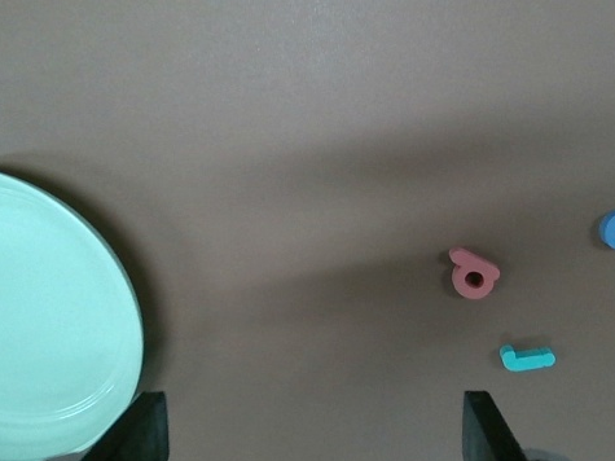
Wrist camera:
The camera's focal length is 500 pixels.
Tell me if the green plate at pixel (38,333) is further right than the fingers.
no

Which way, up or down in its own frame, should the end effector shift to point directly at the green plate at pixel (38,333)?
down

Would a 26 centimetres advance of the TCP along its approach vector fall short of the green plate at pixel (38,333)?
no

